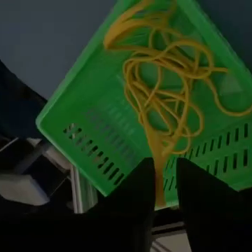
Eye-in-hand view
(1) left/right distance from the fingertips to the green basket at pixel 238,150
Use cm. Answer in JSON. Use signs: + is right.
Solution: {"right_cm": 4.9}
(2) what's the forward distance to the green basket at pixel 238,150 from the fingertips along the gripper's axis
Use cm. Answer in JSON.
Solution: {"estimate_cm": 3.7}
